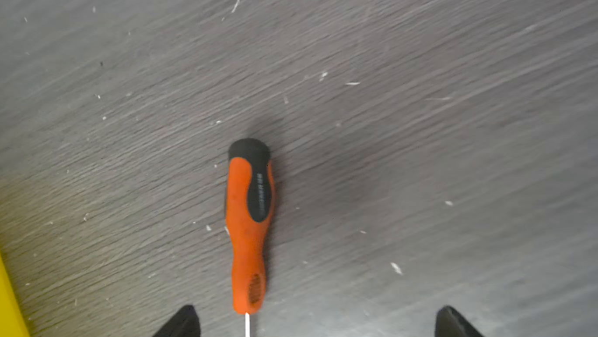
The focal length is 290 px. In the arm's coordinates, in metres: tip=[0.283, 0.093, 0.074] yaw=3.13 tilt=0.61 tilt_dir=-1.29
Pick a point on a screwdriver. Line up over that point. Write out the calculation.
Screwdriver: at (249, 198)
Where the gripper would land: (342, 265)
Offset right in the image ≈ -0.041 m
Offset up in the image ≈ 0.034 m
Image right, in the arm's axes = (cos(yaw), sin(yaw)) = (cos(3.13), sin(3.13)) = (-1.000, 0.012)
Image up, in the arm's axes = (-sin(yaw), cos(yaw)) = (-0.012, -1.000)
Move = offset right × image right + offset up × image up = -0.041 × (-1.000, 0.012) + 0.034 × (-0.012, -1.000) = (0.041, -0.034) m
New position = tip + move = (0.283, 0.093) + (0.041, -0.034) = (0.324, 0.059) m
Length of the move = √(0.041² + (-0.034)²) = 0.053 m
Lined up before the move (within 0.02 m)? 0.053 ≥ 0.02, so no
